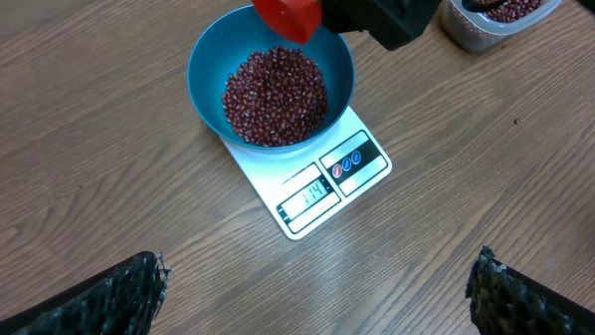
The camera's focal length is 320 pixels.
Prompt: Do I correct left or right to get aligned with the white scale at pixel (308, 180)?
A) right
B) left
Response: B

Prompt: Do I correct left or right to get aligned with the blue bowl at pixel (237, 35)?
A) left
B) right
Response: A

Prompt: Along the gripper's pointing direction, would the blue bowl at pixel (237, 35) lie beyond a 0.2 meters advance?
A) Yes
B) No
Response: A

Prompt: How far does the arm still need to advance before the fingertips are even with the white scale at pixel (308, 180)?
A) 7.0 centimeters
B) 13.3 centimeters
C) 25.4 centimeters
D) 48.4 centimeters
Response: C

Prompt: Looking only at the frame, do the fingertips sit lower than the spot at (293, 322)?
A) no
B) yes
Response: A

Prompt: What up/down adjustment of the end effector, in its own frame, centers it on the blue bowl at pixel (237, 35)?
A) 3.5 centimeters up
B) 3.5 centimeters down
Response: A

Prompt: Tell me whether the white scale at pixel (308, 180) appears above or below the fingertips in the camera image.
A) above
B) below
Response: A

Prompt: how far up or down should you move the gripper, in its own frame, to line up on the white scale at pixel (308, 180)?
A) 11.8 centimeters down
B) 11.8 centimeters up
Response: A

